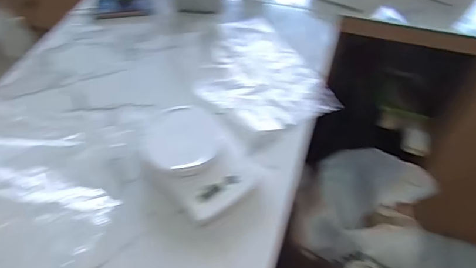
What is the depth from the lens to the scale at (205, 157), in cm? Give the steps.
Edges: (157, 115), (231, 206)
Physical span across the view ≈ 17.7 cm
Apparent span = √((231 - 157)² + (206 - 115)²) = 117 px
Focal length ≈ 370 px
Depth = focal length · physical span / apparent span = 370 · 17.7 / 117 = 56.0 cm
